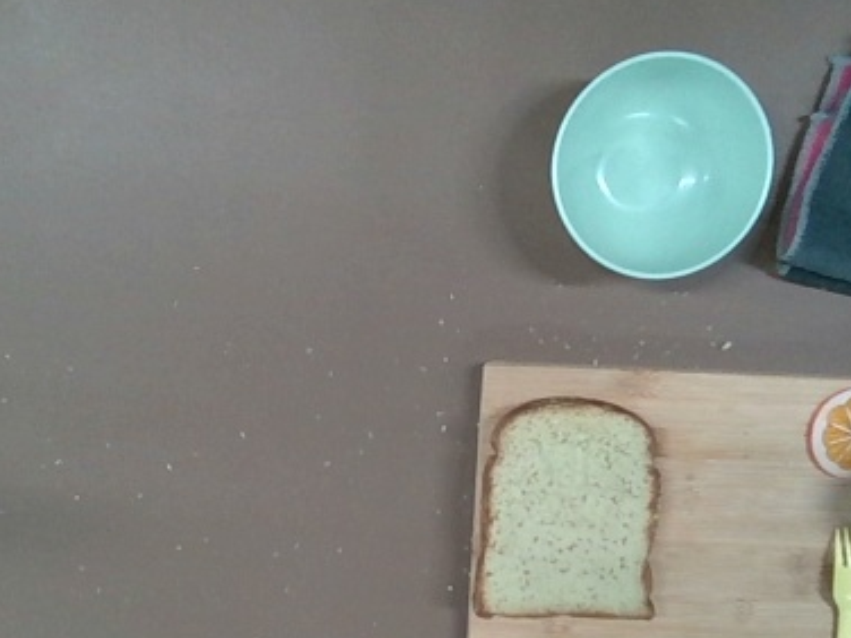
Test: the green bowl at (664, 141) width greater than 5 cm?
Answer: Yep.
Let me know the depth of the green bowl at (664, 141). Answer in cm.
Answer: Roughly 51 cm.
